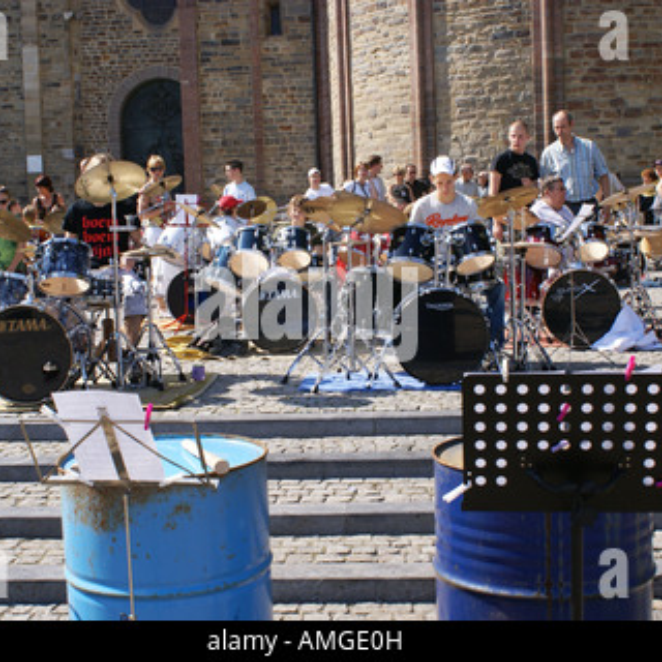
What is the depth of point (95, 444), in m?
3.40
